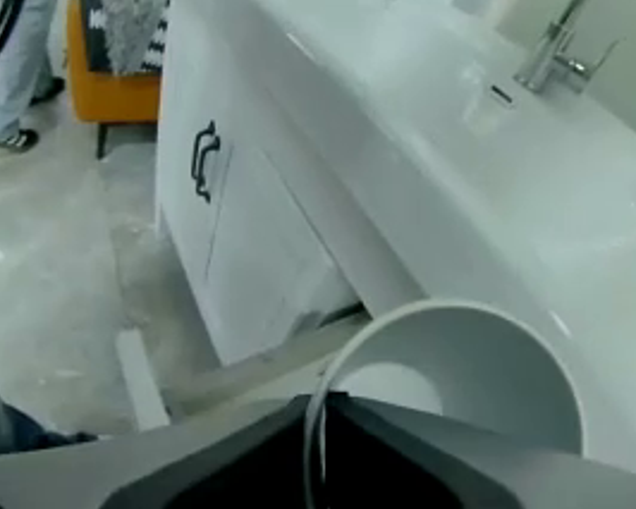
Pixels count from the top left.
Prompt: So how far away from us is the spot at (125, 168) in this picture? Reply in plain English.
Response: Depth: 118.2 centimetres.

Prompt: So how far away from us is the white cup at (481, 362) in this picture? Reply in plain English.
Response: Depth: 12.0 centimetres.

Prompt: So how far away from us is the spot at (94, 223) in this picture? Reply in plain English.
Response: Depth: 102.9 centimetres.

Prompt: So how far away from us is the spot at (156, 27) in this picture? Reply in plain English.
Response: Depth: 86.6 centimetres.

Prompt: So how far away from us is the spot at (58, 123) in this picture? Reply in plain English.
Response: Depth: 121.0 centimetres.

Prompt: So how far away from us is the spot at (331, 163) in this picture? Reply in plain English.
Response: Depth: 21.5 centimetres.

